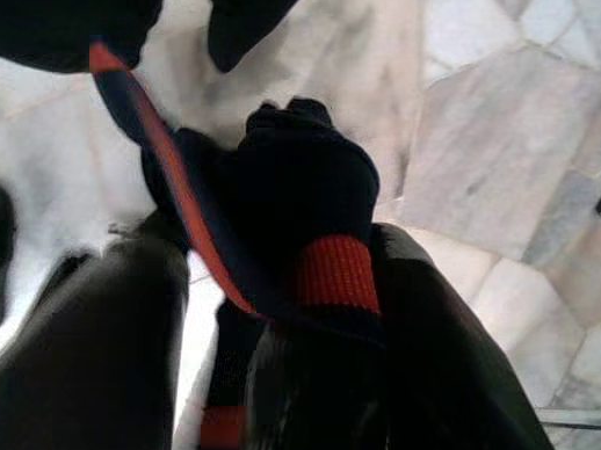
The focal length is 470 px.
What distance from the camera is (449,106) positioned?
2.275ft

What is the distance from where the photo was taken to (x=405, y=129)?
681 mm

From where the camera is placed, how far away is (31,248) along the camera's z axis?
1.895ft

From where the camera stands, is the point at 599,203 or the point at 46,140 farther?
the point at 599,203

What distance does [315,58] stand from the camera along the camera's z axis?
0.63 meters

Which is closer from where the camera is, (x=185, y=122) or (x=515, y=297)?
(x=185, y=122)

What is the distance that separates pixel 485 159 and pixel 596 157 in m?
0.21

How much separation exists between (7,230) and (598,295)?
36.34 inches

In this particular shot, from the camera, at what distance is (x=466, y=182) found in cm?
72.6

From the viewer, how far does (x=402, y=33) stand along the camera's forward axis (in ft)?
2.14

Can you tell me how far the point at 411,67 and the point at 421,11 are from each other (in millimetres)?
77

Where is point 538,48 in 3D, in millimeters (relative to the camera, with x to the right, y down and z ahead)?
(356, -265, 717)

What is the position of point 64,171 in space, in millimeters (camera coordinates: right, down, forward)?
(-294, -67, 569)

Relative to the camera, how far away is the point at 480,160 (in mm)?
725

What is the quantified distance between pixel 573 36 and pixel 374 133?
13.94 inches

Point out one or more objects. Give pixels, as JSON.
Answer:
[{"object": "red band", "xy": [333, 273]}]

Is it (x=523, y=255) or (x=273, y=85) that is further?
(x=523, y=255)

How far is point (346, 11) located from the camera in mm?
625
